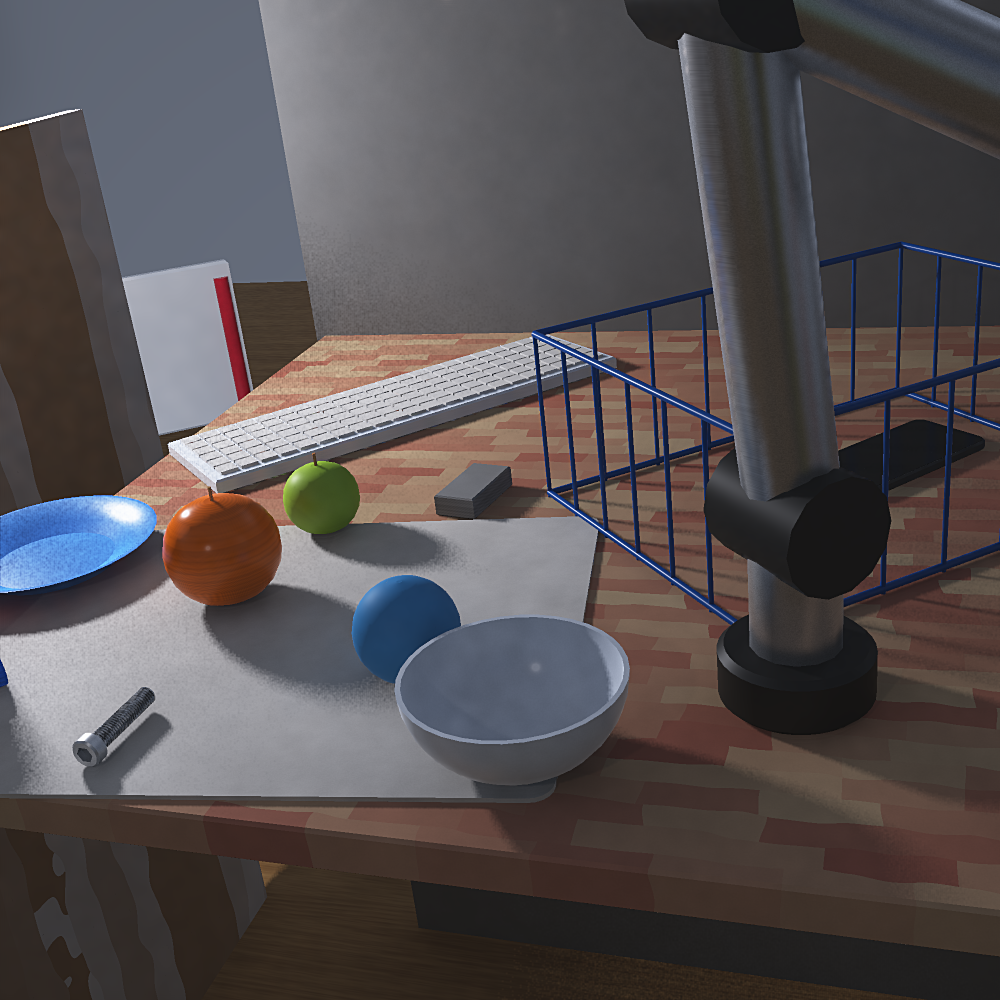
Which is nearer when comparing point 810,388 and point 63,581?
point 810,388

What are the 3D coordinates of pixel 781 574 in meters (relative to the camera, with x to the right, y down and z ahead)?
(0.145, 0.038, 0.639)

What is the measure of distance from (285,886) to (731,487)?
1.556 meters

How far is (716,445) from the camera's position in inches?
41.49

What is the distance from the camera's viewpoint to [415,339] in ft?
4.743

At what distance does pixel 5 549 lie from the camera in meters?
0.997

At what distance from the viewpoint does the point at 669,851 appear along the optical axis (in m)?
0.605

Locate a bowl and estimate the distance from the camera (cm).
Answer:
(514,696), 72.0 cm

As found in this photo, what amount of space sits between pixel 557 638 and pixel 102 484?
3.239 ft

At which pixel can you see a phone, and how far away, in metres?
(908,452), 0.986 metres

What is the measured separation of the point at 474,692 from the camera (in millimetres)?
717

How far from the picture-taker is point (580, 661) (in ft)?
2.331

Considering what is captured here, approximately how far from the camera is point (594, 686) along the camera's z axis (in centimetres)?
69.9

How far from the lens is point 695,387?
1.198 meters

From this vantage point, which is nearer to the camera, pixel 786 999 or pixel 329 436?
pixel 329 436

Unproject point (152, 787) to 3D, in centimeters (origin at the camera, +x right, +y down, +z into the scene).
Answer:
(-19.4, 16.1, 69.3)

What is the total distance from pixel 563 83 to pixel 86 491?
0.747m

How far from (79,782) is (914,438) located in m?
0.686

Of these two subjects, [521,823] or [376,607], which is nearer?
[521,823]
